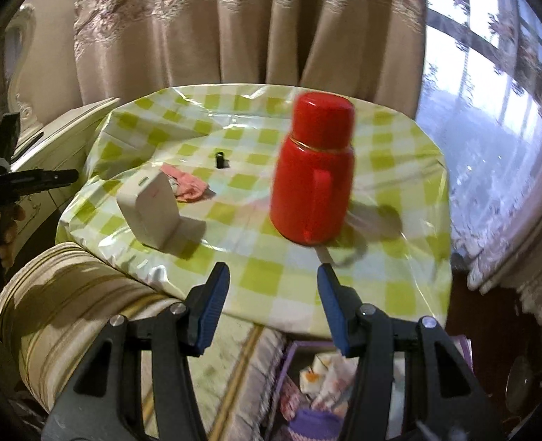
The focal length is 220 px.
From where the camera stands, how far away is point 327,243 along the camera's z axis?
14.45 inches

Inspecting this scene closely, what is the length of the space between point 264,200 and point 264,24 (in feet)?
1.82

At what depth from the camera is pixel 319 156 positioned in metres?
0.27

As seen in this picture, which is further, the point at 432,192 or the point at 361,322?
the point at 432,192

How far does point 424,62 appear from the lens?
14.07 inches

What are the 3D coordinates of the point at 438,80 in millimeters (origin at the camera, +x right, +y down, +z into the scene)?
(593, -485, 473)

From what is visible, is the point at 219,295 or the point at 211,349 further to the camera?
the point at 211,349

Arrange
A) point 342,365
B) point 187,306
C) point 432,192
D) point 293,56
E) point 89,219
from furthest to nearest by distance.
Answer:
point 293,56
point 89,219
point 432,192
point 342,365
point 187,306

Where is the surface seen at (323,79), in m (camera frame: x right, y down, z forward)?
(0.159, -0.424, 0.545)

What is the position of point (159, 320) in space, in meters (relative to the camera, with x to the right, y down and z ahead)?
(-0.042, 0.038, 0.069)

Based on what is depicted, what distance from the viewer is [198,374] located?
0.17 meters

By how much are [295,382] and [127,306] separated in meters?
0.23

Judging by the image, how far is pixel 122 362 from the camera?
1.83 inches

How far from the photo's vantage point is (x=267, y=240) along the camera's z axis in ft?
1.22

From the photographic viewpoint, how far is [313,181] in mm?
271

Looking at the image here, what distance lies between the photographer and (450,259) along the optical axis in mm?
315

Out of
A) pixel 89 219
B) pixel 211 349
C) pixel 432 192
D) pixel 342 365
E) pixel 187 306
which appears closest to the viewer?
pixel 187 306

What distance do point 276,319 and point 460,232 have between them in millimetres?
1147

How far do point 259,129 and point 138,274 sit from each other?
532mm

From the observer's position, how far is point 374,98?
1.847ft

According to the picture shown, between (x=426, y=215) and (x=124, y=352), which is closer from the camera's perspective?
(x=124, y=352)

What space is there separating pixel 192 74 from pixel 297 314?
0.80 metres

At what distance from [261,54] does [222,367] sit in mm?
767
